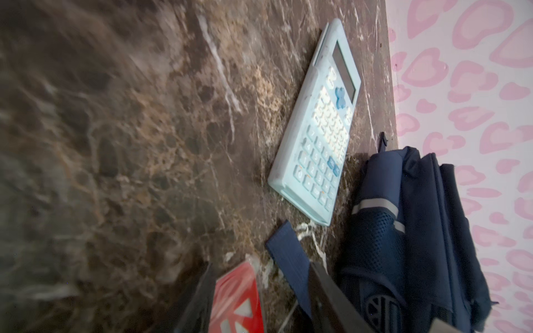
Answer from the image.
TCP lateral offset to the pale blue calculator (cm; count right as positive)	+3
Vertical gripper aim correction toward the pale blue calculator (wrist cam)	up
